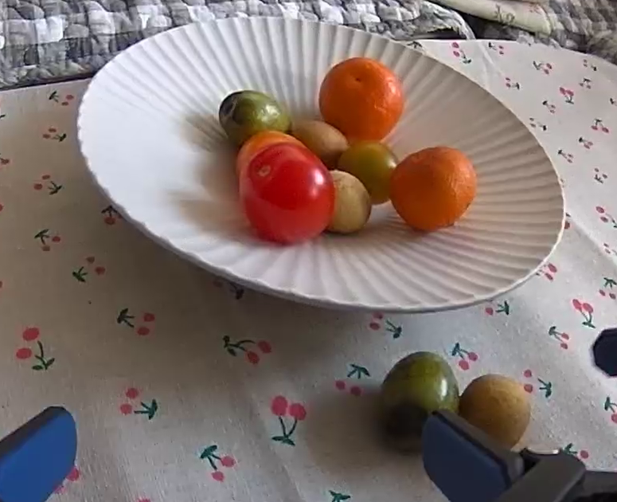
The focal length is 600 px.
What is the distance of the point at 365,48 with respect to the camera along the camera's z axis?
0.328m

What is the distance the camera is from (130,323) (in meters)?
0.205

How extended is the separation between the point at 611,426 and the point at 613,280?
0.317 feet

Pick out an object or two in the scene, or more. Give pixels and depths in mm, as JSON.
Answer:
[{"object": "red tomato", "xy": [286, 193], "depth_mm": 211}, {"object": "white ribbed plate", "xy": [137, 155], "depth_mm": 230}, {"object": "green fruit", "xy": [417, 390], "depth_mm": 185}, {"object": "brown fruit", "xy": [495, 410], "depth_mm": 186}]

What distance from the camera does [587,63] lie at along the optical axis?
0.442 m

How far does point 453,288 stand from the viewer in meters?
0.202

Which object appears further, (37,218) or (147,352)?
(37,218)

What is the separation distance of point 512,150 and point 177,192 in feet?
0.543

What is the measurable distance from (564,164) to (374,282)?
0.702ft

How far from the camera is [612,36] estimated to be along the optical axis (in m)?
0.483

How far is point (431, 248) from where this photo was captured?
0.784 ft

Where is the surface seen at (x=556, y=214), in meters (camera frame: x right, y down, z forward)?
(0.107, -0.016, 0.238)

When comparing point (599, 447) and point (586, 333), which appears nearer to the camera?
point (599, 447)

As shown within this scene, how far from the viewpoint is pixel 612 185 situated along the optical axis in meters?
0.346

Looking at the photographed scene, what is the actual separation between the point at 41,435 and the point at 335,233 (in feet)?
0.532

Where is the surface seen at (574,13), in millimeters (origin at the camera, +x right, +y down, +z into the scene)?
(269, -236, 516)

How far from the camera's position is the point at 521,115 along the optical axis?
1.267 ft

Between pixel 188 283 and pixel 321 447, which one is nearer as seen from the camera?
pixel 321 447
